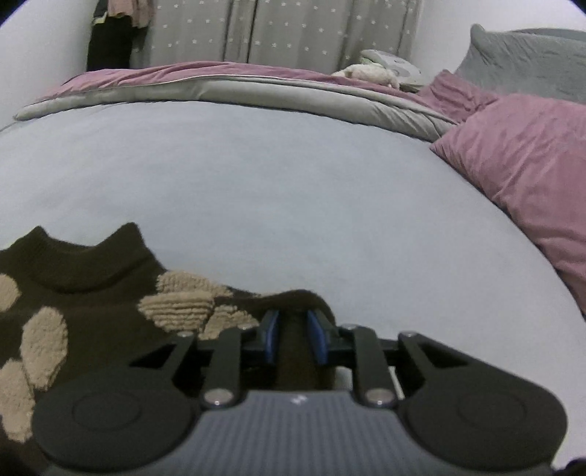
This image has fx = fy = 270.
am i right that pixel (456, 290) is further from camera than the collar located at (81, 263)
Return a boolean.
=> true
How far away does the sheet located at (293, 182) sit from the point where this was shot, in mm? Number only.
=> 324
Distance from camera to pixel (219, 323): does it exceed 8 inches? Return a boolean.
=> false
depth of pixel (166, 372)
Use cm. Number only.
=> 6.1
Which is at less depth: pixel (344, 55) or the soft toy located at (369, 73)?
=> soft toy located at (369, 73)
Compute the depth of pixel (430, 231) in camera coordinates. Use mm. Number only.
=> 288
